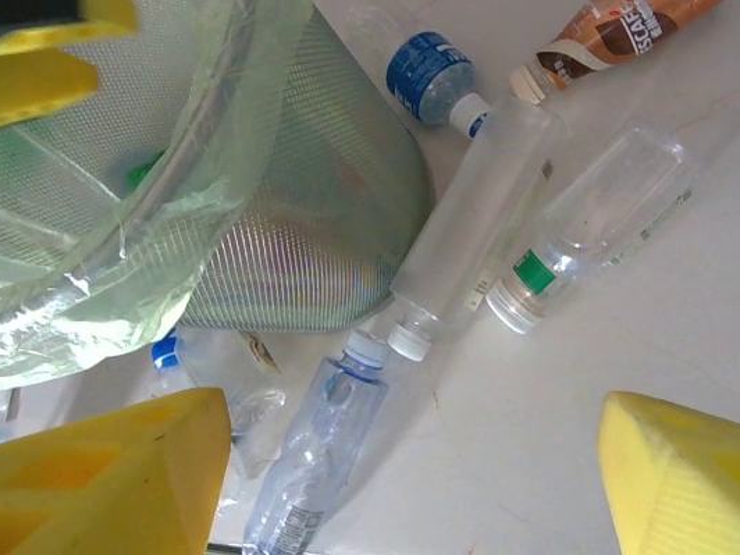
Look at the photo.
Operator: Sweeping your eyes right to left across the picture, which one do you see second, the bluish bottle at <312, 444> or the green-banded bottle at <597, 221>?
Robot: the bluish bottle
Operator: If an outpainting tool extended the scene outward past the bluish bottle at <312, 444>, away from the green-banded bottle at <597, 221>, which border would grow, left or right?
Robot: left
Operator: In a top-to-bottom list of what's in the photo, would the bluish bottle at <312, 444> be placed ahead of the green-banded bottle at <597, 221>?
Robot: no
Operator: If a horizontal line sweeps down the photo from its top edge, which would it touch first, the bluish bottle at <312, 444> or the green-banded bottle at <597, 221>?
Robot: the green-banded bottle
